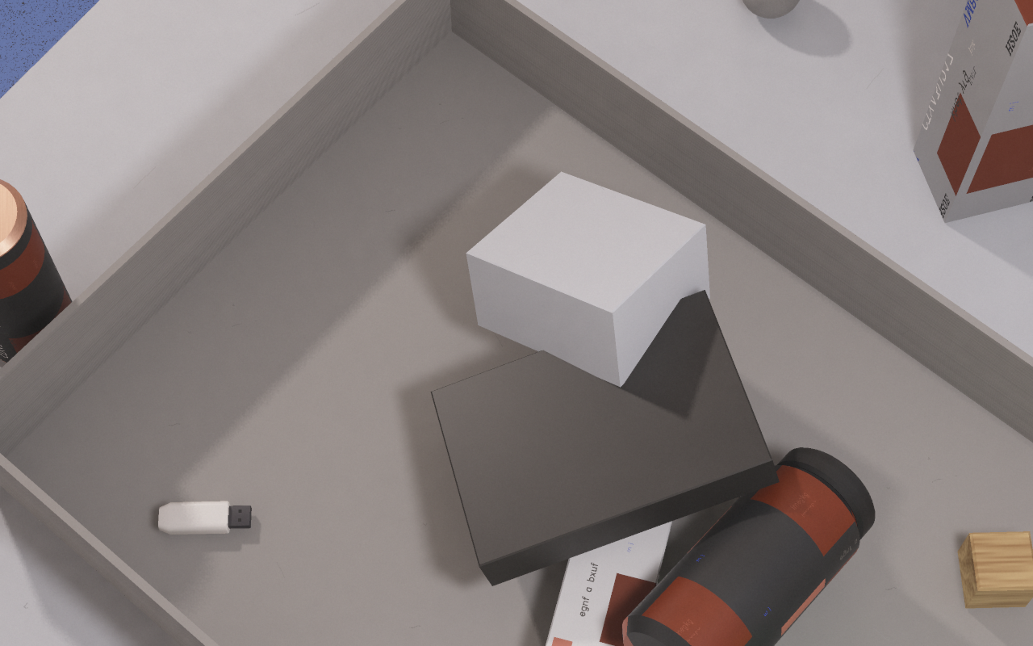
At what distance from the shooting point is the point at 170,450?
40.86 inches

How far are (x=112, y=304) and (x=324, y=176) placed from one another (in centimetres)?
16.3

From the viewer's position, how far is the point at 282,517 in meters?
1.020

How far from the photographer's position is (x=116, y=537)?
1015 mm

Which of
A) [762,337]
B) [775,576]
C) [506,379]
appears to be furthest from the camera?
[762,337]

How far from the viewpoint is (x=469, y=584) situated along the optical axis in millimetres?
1002

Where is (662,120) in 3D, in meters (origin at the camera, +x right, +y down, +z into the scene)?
(0.084, -0.117, 1.063)

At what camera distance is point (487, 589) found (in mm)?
1001

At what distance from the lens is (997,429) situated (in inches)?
41.05

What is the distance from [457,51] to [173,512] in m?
0.348

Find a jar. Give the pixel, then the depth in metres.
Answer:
(759, 560), 0.918 metres

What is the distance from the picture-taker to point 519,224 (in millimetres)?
1003

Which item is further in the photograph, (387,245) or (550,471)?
(387,245)

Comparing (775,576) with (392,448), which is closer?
(775,576)

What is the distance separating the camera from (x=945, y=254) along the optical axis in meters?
1.097

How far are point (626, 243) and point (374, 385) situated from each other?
178 mm

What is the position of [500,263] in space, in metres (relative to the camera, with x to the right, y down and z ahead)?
(-0.008, -0.032, 0.979)

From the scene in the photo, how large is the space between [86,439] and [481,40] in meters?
0.345
